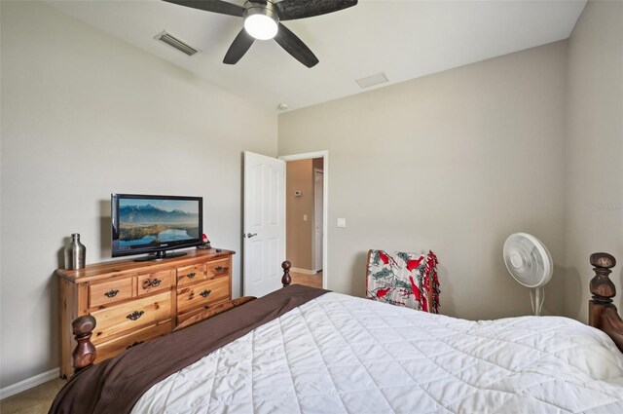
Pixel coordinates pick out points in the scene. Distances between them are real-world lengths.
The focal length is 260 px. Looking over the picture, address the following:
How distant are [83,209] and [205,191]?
1.15 m

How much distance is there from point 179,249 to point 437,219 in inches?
109

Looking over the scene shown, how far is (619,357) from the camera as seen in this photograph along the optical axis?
92 centimetres

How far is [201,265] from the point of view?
2.53 meters

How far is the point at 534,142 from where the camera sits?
2377mm

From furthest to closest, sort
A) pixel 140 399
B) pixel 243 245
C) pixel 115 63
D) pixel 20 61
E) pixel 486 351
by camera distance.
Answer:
pixel 243 245
pixel 115 63
pixel 20 61
pixel 486 351
pixel 140 399

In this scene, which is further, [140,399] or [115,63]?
[115,63]

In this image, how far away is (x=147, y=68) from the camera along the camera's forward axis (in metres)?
2.54

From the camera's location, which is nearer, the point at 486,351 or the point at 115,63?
the point at 486,351

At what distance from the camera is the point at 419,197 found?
294 centimetres

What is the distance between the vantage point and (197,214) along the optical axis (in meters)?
2.75

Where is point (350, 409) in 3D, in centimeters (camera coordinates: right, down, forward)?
(12, 63, 81)

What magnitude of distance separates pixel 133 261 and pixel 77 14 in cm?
203

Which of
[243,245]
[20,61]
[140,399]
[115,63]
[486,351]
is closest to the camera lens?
[140,399]

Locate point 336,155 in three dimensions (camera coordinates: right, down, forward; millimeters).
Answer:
(334, -693, 3514)

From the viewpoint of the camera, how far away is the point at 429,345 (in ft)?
3.93

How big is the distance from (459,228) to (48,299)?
3641 mm

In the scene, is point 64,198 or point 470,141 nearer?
point 64,198

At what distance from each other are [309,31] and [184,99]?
5.08ft

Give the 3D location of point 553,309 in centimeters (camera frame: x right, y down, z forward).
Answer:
(214, 90, 231)

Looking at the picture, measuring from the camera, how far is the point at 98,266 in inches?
82.7

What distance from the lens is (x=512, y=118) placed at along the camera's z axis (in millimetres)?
2467

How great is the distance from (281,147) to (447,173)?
2.36 metres
